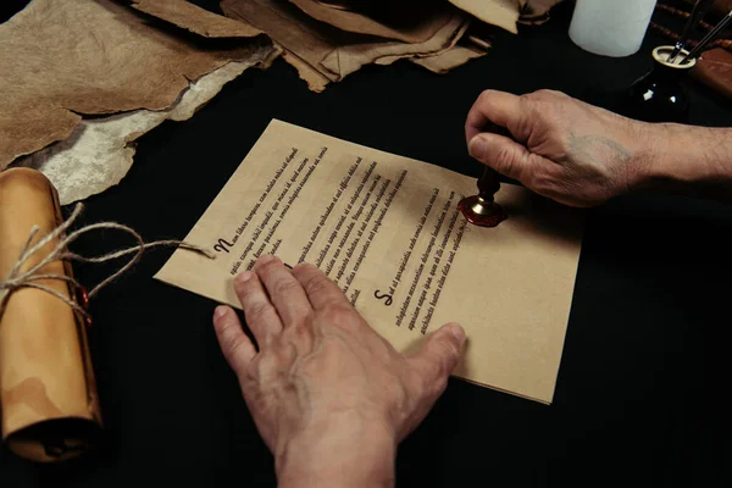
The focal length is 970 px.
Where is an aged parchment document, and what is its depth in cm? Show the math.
Pixel: (398, 249)
Opposite edges: (218, 194), (570, 304)
Span in the image = sqrt((570 - 218)**2 + (304 - 194)**2) = 369 px
Real span ~ 27.0 cm
Depth = focal length * real span / span in the image = 970 * 27.0 / 369 = 71.0 cm
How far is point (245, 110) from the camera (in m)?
0.822
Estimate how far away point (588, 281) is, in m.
0.707
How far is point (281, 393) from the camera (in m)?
0.592
